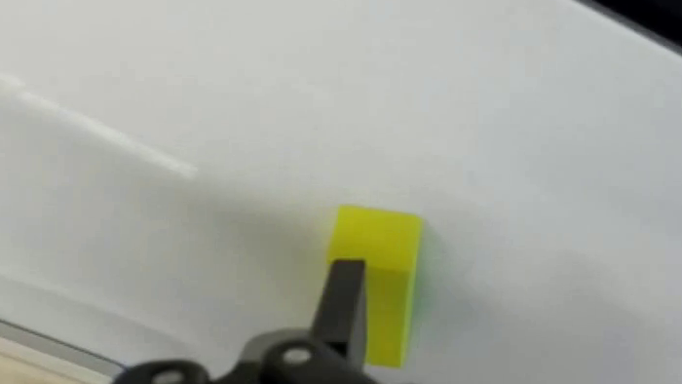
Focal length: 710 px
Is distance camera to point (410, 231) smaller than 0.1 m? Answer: no
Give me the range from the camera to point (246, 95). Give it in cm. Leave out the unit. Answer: 24.7
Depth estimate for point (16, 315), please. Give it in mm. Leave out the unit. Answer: 296
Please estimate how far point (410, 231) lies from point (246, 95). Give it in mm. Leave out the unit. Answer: 72
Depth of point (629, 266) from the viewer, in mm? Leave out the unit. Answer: 243
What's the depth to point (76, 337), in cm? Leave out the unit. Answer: 29.4
